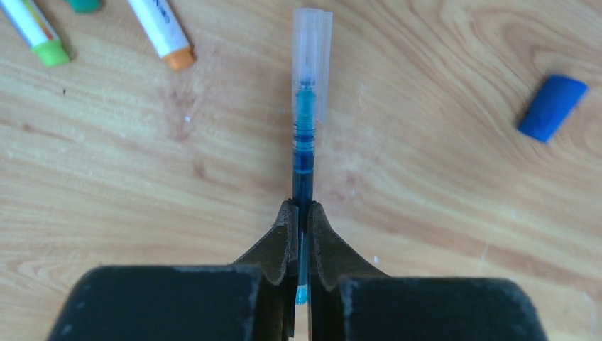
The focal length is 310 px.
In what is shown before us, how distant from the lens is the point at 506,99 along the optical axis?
15.8 cm

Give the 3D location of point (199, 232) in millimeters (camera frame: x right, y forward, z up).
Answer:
(-59, 168, -33)

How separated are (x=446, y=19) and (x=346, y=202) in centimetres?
10.1

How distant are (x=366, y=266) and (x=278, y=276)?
2.5 cm

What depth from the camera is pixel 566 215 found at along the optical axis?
0.194 metres

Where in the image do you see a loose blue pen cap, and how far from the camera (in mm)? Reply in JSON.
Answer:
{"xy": [552, 108], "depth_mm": 149}

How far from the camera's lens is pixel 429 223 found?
18.4 cm

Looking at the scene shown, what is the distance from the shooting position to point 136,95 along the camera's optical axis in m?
0.137

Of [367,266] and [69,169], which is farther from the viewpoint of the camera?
[69,169]

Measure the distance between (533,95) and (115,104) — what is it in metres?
0.206

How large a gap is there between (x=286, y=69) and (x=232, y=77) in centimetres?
2.5

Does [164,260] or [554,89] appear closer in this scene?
[554,89]

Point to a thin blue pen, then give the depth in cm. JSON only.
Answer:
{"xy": [304, 153], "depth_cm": 13.0}

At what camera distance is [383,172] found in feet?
0.546

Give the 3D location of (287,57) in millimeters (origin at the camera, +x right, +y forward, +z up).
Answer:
(-9, 137, 52)

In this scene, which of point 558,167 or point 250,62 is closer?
point 250,62

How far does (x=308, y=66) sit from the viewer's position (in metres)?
0.125

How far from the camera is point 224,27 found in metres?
0.130

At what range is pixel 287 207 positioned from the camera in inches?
5.27
